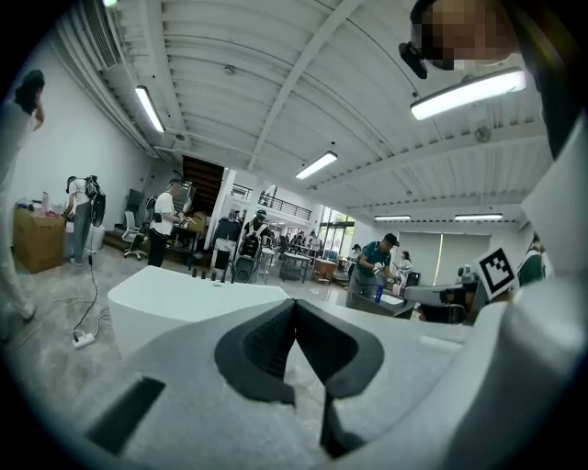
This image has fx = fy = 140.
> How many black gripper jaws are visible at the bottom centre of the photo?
Two
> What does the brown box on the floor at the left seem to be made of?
It seems to be made of cardboard.
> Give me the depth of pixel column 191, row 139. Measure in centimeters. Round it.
From where the picture was taken, pixel column 191, row 139 is about 265 cm away.
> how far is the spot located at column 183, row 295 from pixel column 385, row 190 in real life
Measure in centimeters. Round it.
The distance separating pixel column 385, row 190 and the spot located at column 183, row 295 is roughly 419 cm.
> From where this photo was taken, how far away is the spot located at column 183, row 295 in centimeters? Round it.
From the viewpoint of this photo, the spot located at column 183, row 295 is 83 cm away.
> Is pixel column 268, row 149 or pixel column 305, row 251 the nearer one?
Checking pixel column 268, row 149 against pixel column 305, row 251, the one with less depth is pixel column 268, row 149.
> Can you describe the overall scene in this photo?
This is a fisheye view of a large, bright indoor workspace with a white ceiling and long strip lights. Several people are standing or working among tables and equipment, and a cardboard box sits on the shiny grey floor at the left. A pale gripper with black jaws fills the foreground.
